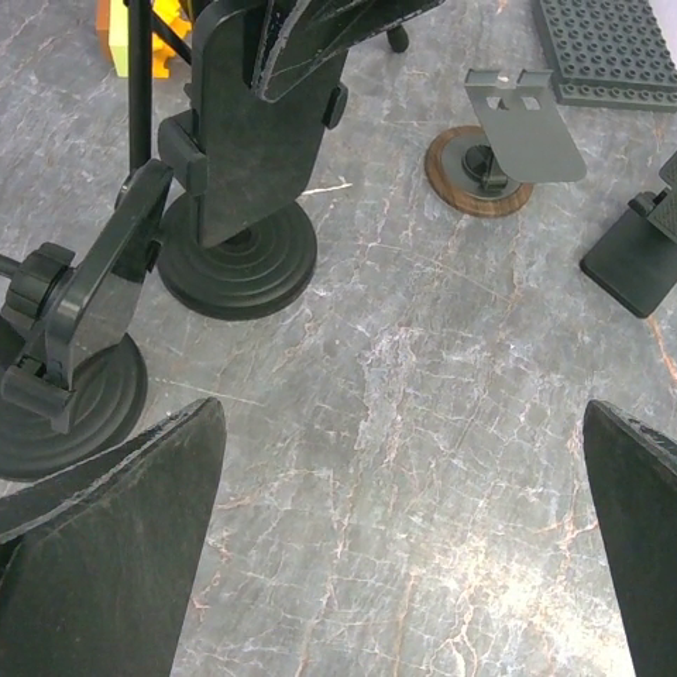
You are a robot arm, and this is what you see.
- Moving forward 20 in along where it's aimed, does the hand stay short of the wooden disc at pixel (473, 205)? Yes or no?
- no
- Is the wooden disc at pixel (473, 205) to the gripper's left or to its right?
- The wooden disc at pixel (473, 205)? right.
